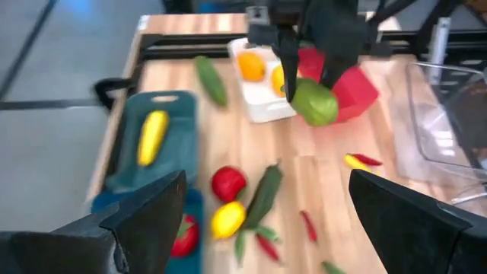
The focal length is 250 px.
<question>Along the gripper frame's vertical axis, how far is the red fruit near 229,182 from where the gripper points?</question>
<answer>0.157 meters down</answer>
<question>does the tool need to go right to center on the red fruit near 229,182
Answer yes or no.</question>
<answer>no</answer>
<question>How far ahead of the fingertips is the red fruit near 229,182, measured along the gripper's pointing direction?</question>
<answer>approx. 0.276 meters</answer>
